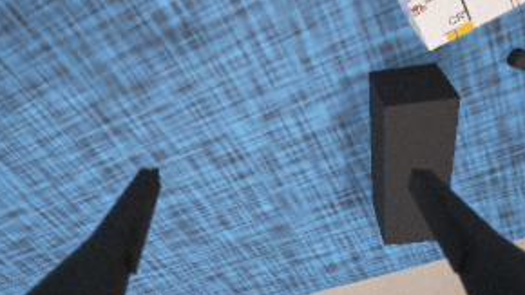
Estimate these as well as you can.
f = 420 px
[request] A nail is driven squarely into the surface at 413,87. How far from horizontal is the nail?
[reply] 0 deg
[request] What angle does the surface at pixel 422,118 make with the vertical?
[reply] 90 deg
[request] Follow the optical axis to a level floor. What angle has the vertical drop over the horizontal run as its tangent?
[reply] 52 deg
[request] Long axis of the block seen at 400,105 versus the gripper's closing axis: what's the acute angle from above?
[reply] 79 deg
